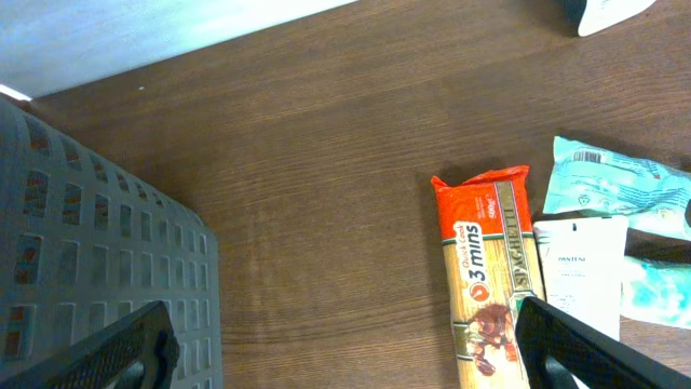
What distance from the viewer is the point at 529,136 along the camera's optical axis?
14.99 inches

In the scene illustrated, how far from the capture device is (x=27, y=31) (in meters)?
0.451

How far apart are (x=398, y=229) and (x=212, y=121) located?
289mm

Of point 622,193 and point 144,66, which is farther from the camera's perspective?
point 144,66

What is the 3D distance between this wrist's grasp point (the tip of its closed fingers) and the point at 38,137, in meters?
0.190

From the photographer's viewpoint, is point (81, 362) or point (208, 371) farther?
point (208, 371)

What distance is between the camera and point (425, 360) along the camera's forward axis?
34.4cm

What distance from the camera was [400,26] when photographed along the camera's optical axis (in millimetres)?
451

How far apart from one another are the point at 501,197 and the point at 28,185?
1.135ft

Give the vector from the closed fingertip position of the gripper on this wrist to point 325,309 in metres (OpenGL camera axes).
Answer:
(-0.022, -0.089, -0.281)

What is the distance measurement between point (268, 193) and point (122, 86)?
1.004 feet

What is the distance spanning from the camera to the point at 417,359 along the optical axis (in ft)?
1.133

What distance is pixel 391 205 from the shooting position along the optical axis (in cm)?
39.2

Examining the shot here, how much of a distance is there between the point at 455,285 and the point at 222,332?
259 mm

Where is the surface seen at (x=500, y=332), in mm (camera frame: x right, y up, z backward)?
(134, -119, -304)

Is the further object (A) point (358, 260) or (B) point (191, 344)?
(A) point (358, 260)

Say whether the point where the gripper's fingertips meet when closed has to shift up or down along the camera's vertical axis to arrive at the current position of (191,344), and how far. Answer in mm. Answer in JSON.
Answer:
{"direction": "down", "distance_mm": 102}

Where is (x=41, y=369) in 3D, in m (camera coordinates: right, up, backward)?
(-0.054, -0.031, -0.061)

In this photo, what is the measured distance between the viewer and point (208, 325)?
0.364 metres

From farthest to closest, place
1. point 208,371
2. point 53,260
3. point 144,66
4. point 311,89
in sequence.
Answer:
point 144,66, point 311,89, point 208,371, point 53,260

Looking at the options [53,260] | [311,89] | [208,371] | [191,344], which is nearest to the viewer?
[53,260]

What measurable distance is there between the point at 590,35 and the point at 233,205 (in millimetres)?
462

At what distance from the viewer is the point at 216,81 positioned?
488mm

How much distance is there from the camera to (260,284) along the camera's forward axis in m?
0.398

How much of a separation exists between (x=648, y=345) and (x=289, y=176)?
391 mm

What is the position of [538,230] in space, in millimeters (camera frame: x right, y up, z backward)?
(188, -34, -342)

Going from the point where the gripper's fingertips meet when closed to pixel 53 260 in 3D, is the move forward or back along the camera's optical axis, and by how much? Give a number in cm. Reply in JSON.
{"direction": "forward", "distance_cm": 8.6}
